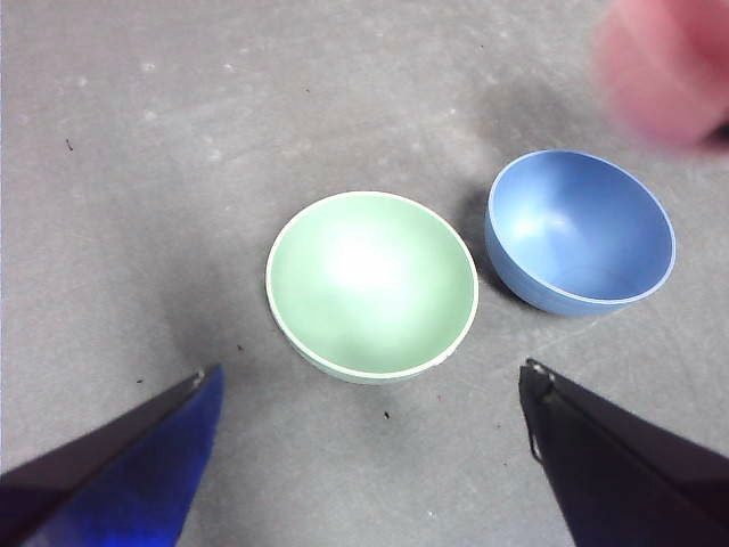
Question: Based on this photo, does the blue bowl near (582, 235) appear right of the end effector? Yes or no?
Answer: yes

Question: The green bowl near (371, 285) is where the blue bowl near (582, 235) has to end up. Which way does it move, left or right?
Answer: left

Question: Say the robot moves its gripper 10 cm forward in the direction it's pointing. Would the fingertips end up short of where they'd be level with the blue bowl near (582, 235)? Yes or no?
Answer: yes

